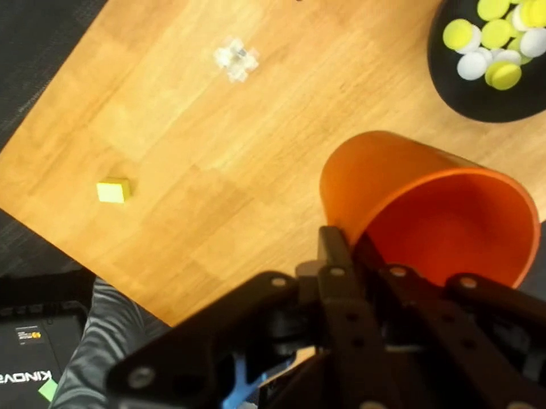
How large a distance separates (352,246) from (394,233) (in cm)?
7.8

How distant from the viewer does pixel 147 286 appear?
2.272 feet

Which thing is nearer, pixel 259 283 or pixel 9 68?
pixel 259 283

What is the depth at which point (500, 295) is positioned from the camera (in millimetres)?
116

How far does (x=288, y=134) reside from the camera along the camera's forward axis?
547 millimetres

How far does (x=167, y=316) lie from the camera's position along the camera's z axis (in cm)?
72.5

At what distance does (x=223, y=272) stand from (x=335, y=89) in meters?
0.336

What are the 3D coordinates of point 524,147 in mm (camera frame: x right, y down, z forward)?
(320, -73, 539)

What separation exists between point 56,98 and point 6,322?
116.0 cm

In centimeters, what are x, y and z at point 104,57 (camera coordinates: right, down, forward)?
(-20.5, -18.0, 50.7)

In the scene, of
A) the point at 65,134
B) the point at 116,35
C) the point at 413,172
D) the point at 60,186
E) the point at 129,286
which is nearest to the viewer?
the point at 413,172

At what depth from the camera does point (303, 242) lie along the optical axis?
2.074 feet

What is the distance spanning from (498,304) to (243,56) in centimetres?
44.7

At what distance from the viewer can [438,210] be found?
212mm

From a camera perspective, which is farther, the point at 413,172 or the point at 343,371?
the point at 413,172

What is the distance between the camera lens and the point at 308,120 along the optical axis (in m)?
0.535

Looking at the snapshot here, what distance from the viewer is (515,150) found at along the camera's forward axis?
54.1cm

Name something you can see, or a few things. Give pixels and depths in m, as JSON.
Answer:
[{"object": "yellow block", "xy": [114, 191], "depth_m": 0.568}]
